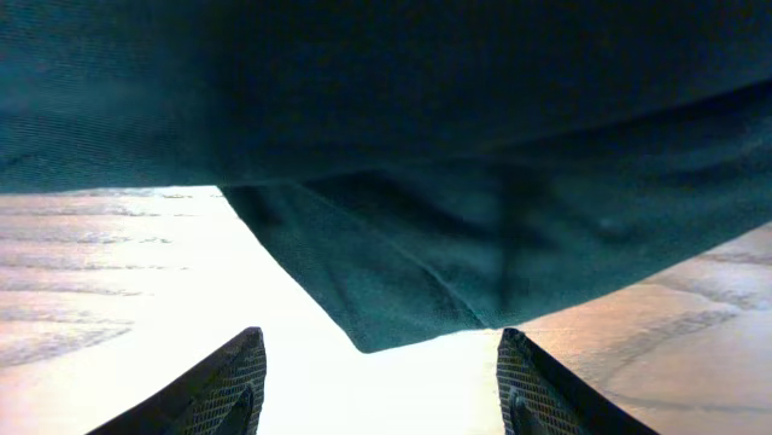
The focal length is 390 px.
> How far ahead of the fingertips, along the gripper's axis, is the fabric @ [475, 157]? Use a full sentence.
The fabric @ [475, 157] lies ahead of the gripper tips, along the gripper axis, by 1 in.
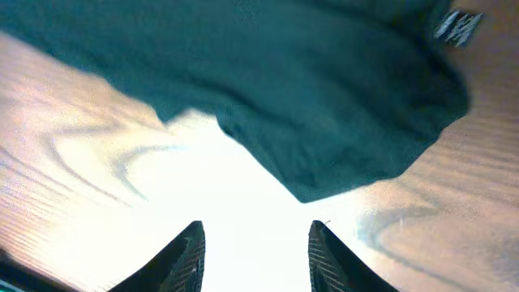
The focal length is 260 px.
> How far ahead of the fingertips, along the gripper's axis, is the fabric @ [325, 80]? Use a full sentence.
The fabric @ [325, 80] lies ahead of the gripper tips, along the gripper axis, by 5 in.
